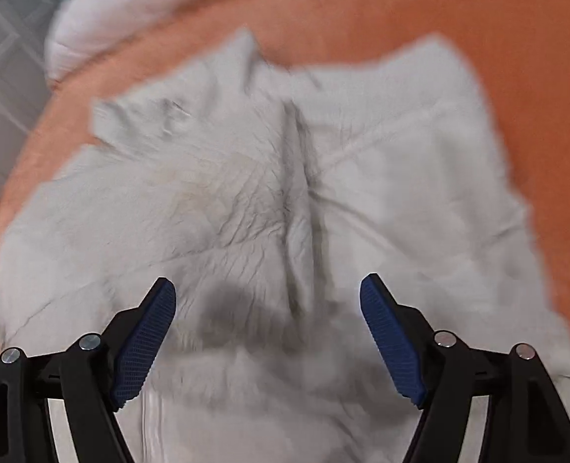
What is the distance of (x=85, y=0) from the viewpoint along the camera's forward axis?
0.469 m

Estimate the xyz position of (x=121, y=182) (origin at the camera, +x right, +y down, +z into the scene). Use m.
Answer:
(-0.137, -0.038, 0.229)

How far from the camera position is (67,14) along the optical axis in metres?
0.498

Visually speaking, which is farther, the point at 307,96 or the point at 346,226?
the point at 307,96

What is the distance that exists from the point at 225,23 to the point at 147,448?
54.6 cm

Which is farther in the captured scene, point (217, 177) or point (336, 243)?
point (217, 177)

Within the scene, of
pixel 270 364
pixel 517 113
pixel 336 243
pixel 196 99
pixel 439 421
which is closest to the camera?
pixel 439 421

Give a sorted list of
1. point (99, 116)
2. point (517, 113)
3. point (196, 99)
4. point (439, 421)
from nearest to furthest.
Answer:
point (439, 421)
point (517, 113)
point (196, 99)
point (99, 116)

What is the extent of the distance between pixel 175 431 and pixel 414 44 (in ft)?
1.203

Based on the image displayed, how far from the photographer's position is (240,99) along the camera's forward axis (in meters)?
0.226

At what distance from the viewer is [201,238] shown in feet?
0.574

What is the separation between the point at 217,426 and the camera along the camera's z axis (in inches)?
4.83

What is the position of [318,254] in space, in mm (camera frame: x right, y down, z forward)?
(17, 12, 155)

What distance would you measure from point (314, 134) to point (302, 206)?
0.054 m

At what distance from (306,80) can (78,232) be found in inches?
8.96

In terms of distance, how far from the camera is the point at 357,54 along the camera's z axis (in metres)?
0.268

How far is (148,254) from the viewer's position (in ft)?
0.606

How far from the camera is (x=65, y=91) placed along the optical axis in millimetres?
608

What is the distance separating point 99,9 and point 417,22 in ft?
2.265

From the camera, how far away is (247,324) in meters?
0.145

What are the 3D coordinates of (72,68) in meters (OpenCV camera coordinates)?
(-0.587, -0.439, 0.603)

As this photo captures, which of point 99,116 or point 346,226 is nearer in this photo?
point 346,226

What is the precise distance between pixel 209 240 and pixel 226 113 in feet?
0.358
